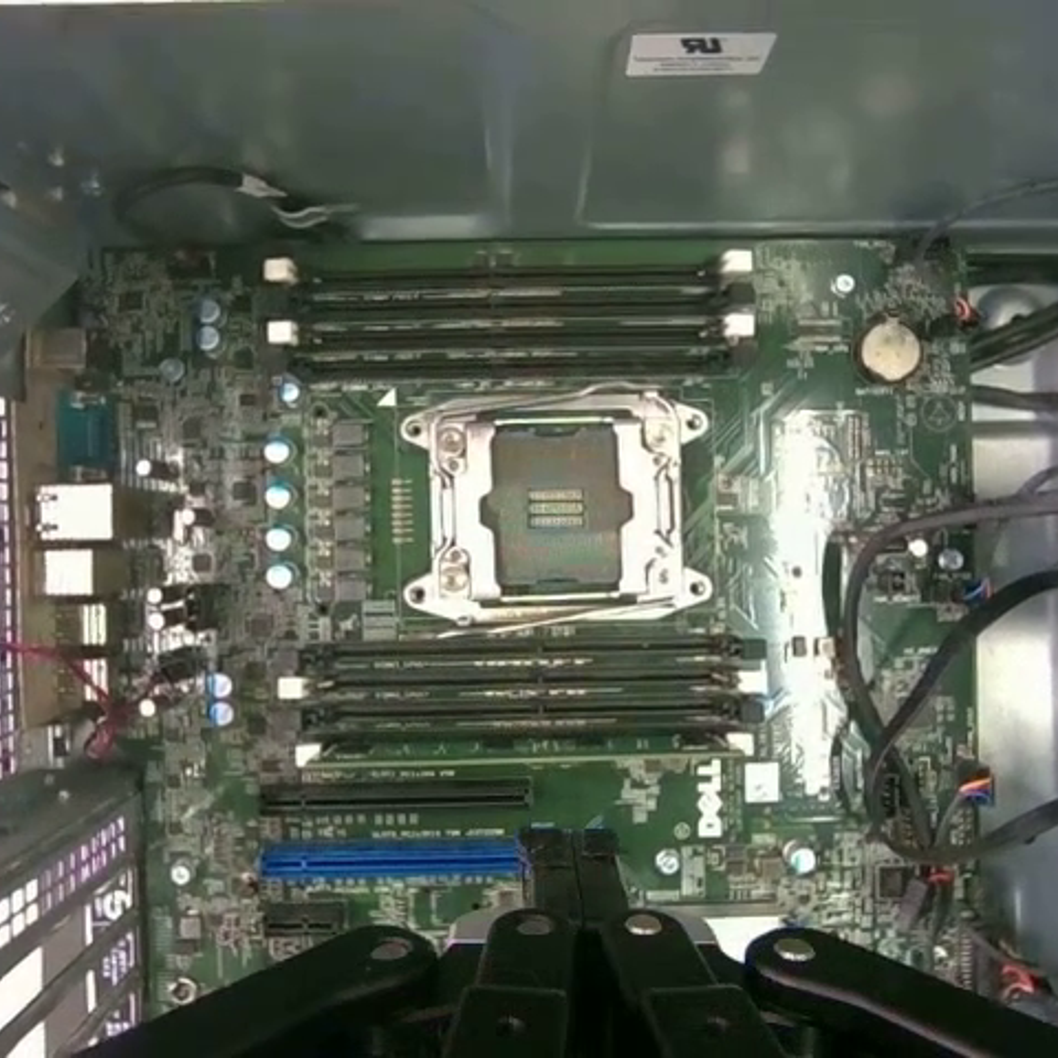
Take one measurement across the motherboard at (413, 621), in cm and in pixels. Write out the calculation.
True span: about 25.9 cm
Endpoints: (57, 634), (837, 606)
Apparent span = sqrt((837 - 57)^2 + (634 - 606)^2) = 781 px
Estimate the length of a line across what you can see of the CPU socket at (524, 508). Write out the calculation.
True span: about 8.4 cm
Endpoints: (430, 512), (679, 503)
Apparent span = sqrt((679 - 430)^2 + (512 - 503)^2) = 249 px
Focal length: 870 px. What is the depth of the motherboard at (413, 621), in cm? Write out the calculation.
Depth = focal length * true span / apparent span = 870 * 25.9 / 781 = 28.9 cm
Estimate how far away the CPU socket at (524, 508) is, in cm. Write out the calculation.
Depth = focal length * true span / apparent span = 870 * 8.4 / 249 = 29.3 cm
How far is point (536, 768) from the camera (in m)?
0.297
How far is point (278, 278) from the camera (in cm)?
27.8
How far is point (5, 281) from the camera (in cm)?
22.2
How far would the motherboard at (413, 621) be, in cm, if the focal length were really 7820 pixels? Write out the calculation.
Depth = focal length * true span / apparent span = 7820 * 25.9 / 781 = 259.3 cm
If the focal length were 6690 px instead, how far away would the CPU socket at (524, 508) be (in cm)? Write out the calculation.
Depth = focal length * true span / apparent span = 6690 * 8.4 / 249 = 225.7 cm
